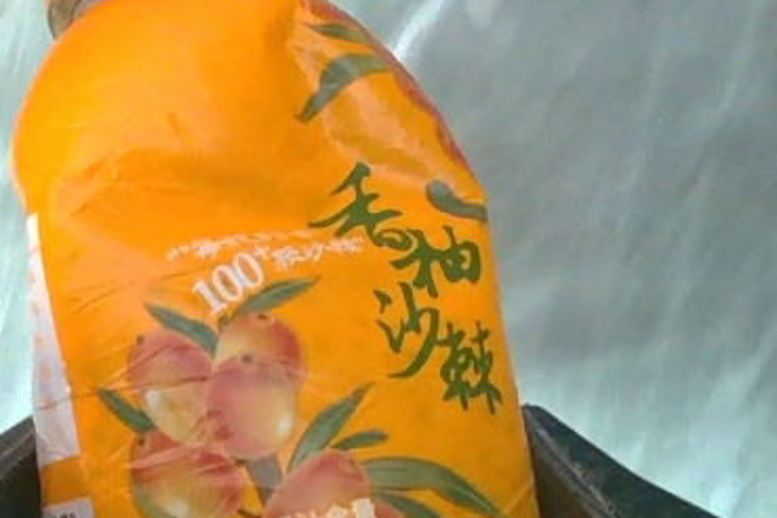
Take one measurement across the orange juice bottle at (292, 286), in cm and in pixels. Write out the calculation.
Physical size ≈ 5.5 cm
Edge pixels: (33, 314), (494, 265)
Apparent size = √((494 - 33)² + (314 - 265)²) = 464 px
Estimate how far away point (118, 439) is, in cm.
9.7
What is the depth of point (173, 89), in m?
0.104
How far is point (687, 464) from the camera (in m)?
0.200
